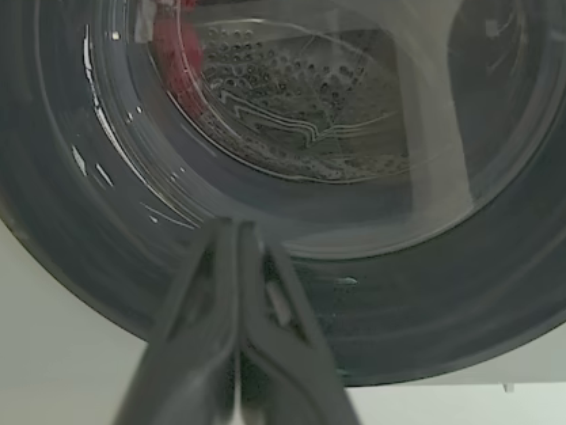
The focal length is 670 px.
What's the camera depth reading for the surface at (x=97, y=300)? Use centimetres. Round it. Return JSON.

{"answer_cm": 43}

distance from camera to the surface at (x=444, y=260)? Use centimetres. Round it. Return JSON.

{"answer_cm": 41}

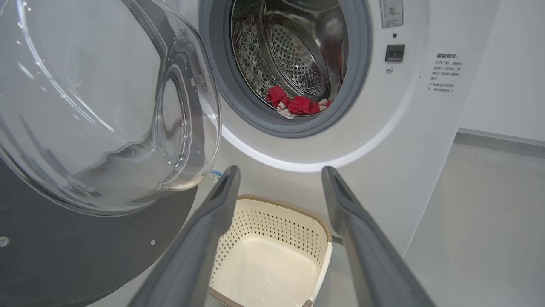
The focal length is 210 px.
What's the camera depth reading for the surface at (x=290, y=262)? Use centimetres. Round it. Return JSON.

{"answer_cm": 49}

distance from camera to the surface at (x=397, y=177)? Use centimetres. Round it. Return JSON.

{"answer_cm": 32}

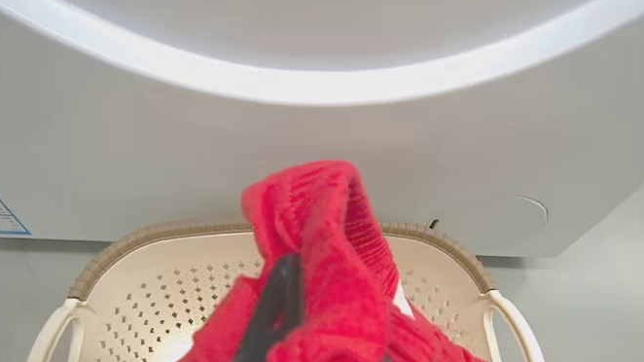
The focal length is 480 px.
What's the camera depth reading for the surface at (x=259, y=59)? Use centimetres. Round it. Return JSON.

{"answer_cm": 26}

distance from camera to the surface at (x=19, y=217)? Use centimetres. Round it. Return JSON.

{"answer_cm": 37}

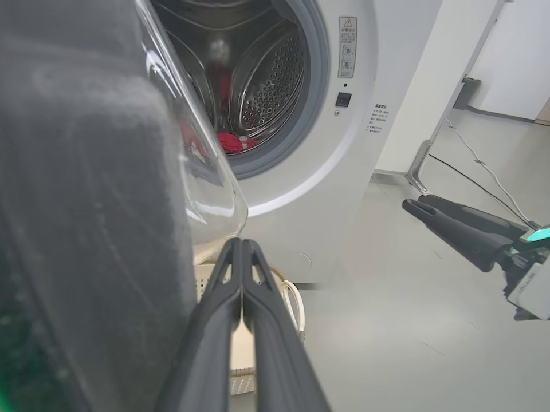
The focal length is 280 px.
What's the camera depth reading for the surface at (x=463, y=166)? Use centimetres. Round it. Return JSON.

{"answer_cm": 144}

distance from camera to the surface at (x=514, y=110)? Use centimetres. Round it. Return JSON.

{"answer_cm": 231}

